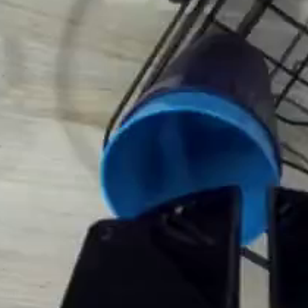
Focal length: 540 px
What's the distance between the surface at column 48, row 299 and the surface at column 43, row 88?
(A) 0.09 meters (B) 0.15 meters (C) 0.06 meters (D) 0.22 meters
(B) 0.15 meters
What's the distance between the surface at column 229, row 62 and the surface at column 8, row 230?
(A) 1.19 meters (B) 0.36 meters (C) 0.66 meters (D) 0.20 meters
(D) 0.20 meters
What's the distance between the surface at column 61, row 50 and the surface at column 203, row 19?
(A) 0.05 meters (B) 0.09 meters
(B) 0.09 meters
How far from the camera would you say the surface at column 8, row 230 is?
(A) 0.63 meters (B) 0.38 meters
(B) 0.38 meters
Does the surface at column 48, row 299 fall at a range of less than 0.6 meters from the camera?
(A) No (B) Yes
(B) Yes
